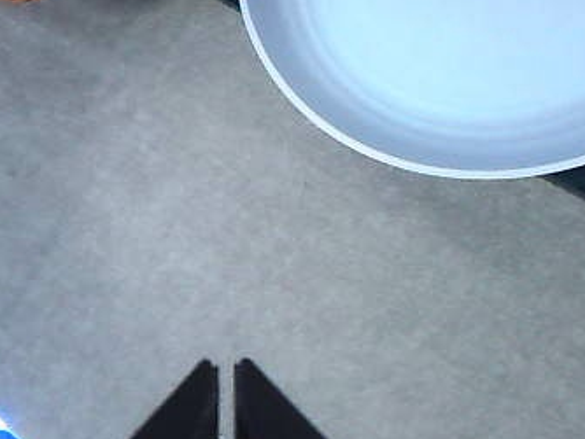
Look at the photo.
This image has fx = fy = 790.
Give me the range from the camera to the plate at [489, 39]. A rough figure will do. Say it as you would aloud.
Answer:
Thirty-two centimetres.
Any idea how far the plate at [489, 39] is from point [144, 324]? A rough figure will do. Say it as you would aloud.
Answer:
Nineteen centimetres.
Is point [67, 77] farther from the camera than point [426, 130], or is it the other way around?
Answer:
Point [67, 77].
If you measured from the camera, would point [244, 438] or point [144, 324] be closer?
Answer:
Point [244, 438].
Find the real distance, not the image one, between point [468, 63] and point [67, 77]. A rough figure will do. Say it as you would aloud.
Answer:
Nineteen centimetres.
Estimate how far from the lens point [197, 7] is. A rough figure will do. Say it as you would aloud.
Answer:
Thirty-six centimetres.
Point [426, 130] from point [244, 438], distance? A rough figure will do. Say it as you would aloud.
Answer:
Twenty-three centimetres.
